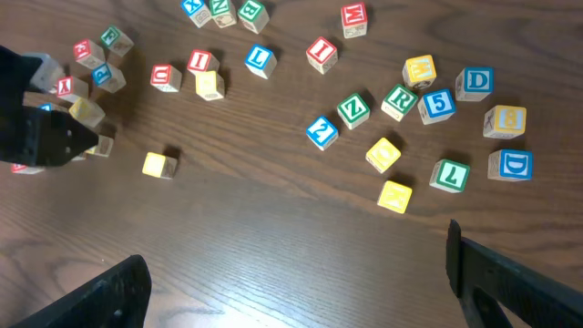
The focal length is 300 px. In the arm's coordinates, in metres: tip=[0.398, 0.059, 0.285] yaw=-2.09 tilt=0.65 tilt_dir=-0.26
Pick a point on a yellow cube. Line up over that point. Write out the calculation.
Yellow cube: pixel (395, 194)
Where the gripper would land: (333, 234)
Gap right in the image ≈ 0.074 m
Gap up in the image ≈ 0.047 m
Image right, in the arm's axes = (cos(yaw), sin(yaw)) = (cos(-2.09), sin(-2.09)) = (-0.496, -0.868)
Image up, in the arm's axes = (-sin(yaw), cos(yaw)) = (0.868, -0.496)
Move = gap right × image right + gap up × image up = 0.074 × (-0.496, -0.868) + 0.047 × (0.868, -0.496) = (0.004, -0.088) m
Goal = tip + move = (0.398, 0.059) + (0.004, -0.088) = (0.402, -0.029) m
Length of the move = √(0.004² + (-0.088)²) = 0.088 m
Lined up already (within 0.02 m)? 0.088 ≥ 0.02, so no
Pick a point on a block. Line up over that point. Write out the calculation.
Block: pixel (505, 117)
Where the gripper would land: (333, 234)
Gap right in the image ≈ 0.196 m
Gap up in the image ≈ 0.129 m
Image right, in the arm's axes = (cos(yaw), sin(yaw)) = (cos(-2.09), sin(-2.09)) = (-0.496, -0.868)
Image up, in the arm's axes = (-sin(yaw), cos(yaw)) = (0.868, -0.496)
Move = gap right × image right + gap up × image up = 0.196 × (-0.496, -0.868) + 0.129 × (0.868, -0.496) = (0.015, -0.234) m
Goal = tip + move = (0.398, 0.059) + (0.015, -0.234) = (0.413, -0.175) m
Length of the move = √(0.015² + (-0.234)²) = 0.234 m
Lined up already (within 0.02 m)? 0.234 ≥ 0.02, so no
